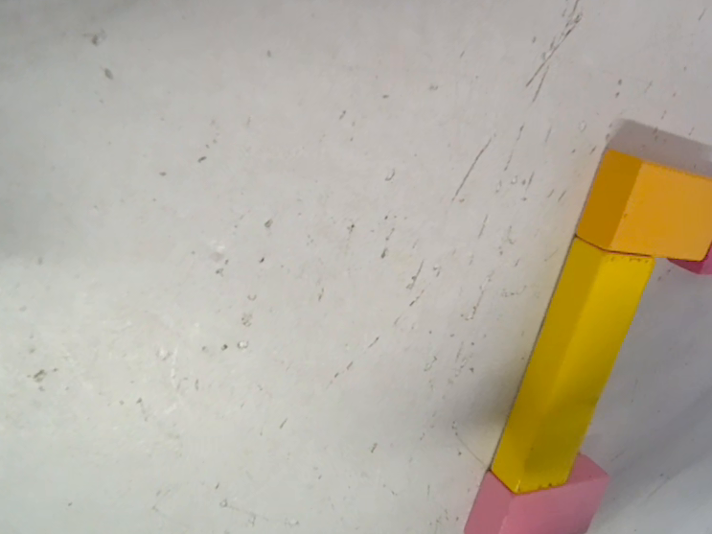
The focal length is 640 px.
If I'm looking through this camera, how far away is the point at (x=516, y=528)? 9.9 inches
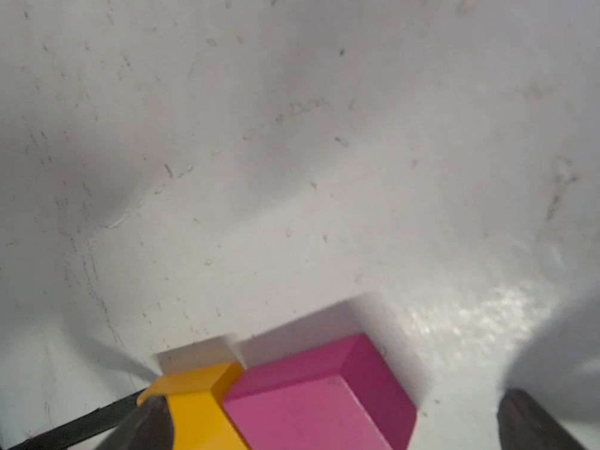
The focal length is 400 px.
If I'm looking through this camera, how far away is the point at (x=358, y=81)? 3.3 inches
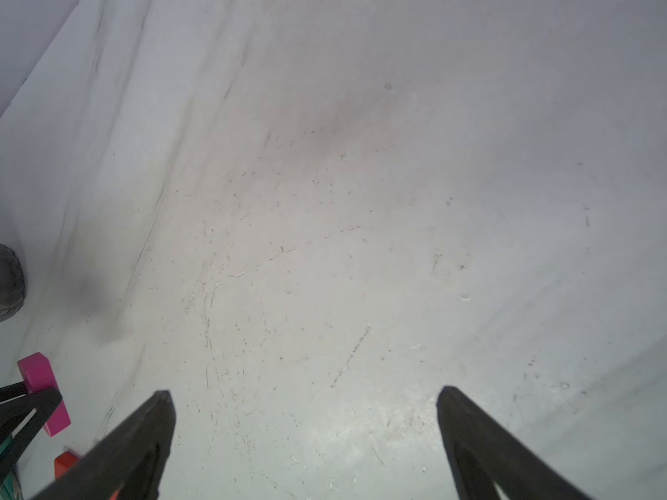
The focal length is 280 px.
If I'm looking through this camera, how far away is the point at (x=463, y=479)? 3.4 inches
